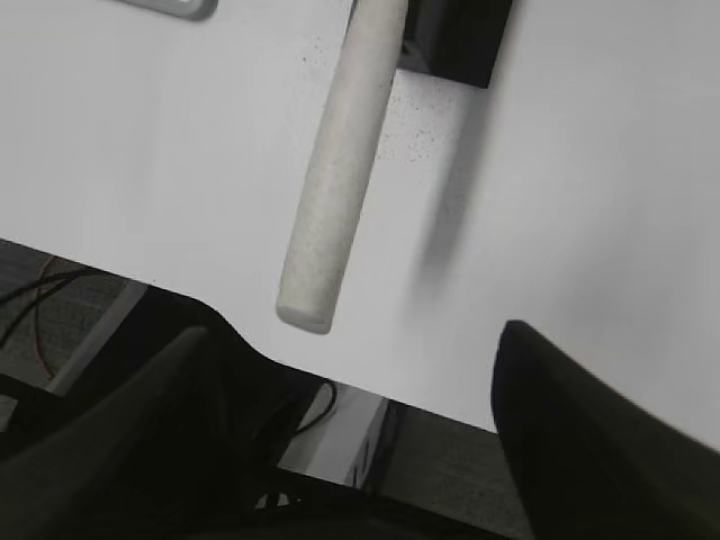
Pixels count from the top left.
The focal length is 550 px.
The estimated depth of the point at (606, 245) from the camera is twelve inches.
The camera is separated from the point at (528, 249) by twelve inches.
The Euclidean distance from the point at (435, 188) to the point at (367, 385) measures five inches.
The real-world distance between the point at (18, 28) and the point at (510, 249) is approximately twelve inches.
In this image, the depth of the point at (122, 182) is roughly thirteen inches.
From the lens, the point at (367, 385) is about thirteen inches away.
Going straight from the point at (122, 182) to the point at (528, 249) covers ten inches.
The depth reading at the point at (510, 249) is twelve inches.
